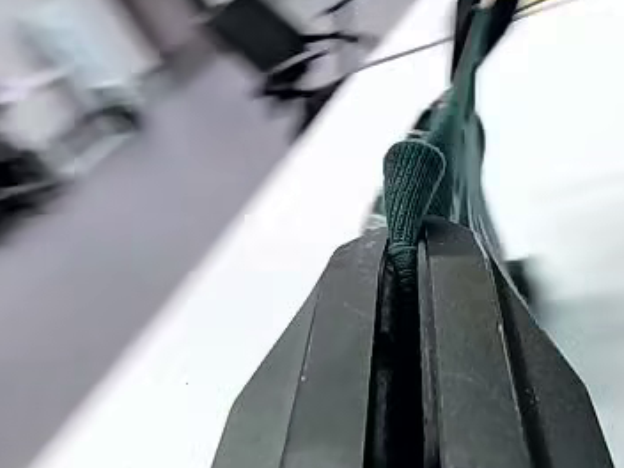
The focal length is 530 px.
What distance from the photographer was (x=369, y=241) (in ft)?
0.28

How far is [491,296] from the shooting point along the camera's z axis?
0.223 ft

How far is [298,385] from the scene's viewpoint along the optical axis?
6.3cm

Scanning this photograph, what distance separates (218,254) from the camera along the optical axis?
0.73m

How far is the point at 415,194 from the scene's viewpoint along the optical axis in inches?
3.44

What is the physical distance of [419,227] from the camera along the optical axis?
0.277ft

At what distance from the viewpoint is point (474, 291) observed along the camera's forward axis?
0.225ft

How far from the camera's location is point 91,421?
1.904 ft
